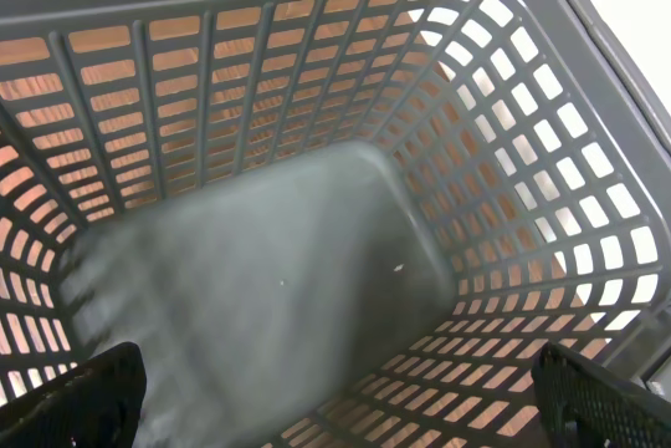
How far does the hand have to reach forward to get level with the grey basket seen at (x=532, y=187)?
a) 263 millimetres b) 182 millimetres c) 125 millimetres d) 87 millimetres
a)
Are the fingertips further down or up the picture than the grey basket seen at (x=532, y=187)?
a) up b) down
b)
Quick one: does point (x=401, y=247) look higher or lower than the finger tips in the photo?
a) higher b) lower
a)
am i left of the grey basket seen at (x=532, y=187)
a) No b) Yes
b)
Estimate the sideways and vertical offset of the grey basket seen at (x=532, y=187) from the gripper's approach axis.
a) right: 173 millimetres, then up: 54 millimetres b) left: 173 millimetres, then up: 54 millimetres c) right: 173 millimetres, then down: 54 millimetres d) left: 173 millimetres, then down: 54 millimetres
c)
